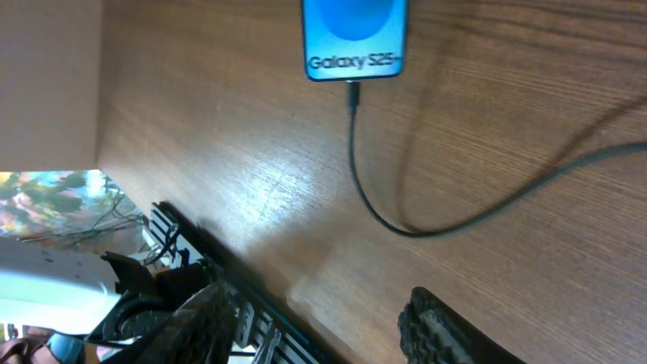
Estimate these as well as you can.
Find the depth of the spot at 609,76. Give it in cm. Estimated at 19.5cm.
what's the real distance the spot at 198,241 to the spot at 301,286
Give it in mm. approx 196mm
